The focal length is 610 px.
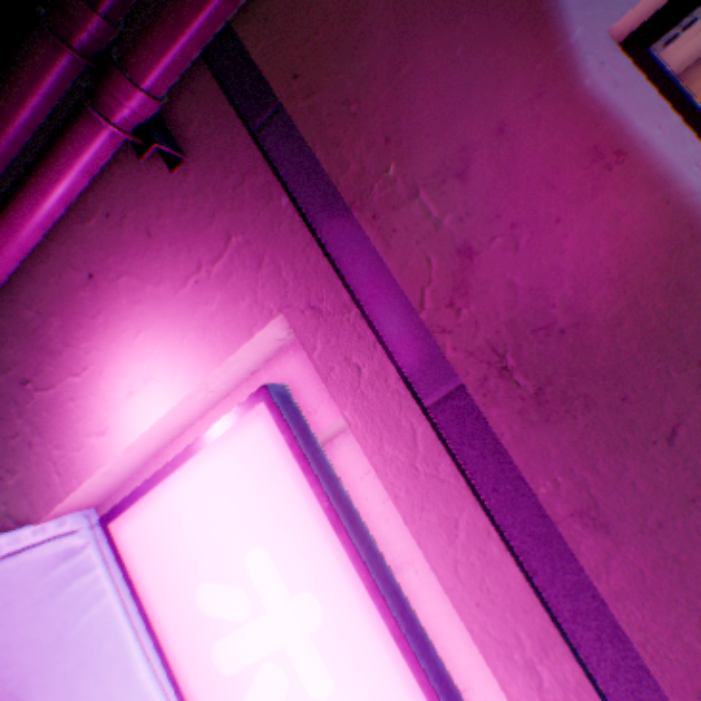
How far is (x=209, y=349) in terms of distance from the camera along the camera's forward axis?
8.10 feet

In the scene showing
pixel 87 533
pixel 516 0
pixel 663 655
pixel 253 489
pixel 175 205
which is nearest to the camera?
pixel 663 655

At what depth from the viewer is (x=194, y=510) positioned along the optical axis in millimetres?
2568

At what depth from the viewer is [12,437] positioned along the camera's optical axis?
3012mm

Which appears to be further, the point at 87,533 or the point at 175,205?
the point at 87,533

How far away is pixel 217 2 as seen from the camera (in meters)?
2.14

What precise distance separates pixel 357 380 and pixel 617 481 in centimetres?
90

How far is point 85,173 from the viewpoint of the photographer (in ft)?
8.03

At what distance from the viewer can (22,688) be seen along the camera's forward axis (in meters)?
2.65

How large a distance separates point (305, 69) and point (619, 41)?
107 centimetres

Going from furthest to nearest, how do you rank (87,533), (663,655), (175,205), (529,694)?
(87,533)
(175,205)
(529,694)
(663,655)

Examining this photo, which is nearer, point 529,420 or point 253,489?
point 529,420

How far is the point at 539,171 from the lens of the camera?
1908mm

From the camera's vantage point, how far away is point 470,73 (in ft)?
6.67

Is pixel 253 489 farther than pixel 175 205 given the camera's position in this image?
No

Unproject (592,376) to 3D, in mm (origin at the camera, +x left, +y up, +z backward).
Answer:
(-718, -81, -1795)

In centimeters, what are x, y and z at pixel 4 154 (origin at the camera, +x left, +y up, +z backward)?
(146, 82, -268)

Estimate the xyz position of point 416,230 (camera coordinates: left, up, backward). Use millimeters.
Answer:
(-224, 395, -2086)

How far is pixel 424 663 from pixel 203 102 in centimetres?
230

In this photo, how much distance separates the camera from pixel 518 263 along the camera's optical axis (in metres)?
1.92

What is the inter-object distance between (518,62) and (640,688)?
1.91 meters

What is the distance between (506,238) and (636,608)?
3.82 feet

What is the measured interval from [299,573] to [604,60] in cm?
201
